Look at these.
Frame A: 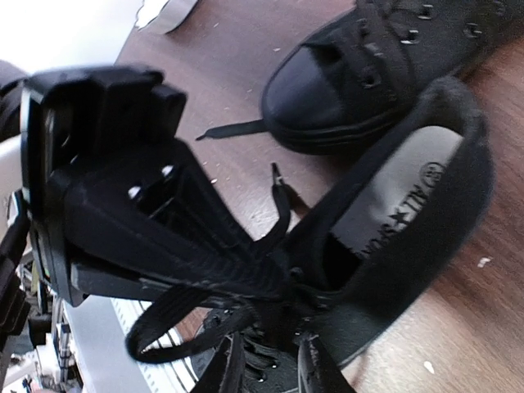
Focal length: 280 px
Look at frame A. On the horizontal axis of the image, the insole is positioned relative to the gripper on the right.
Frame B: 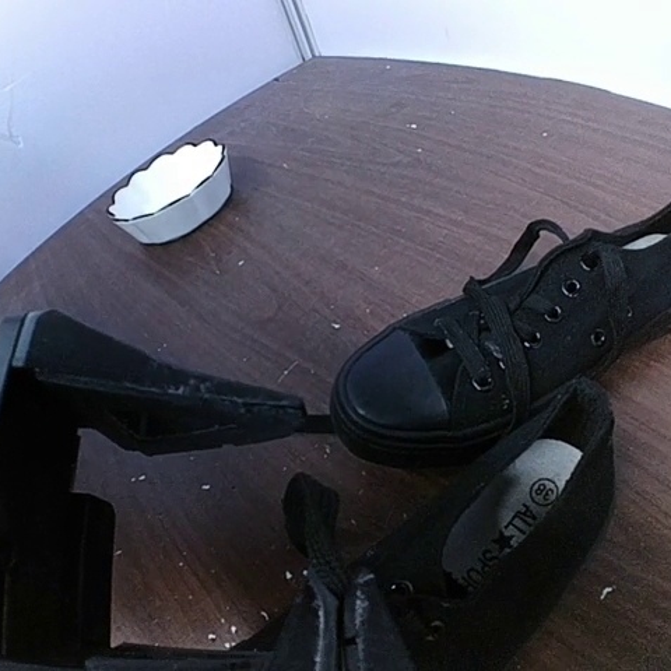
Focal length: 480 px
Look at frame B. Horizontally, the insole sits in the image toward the right.
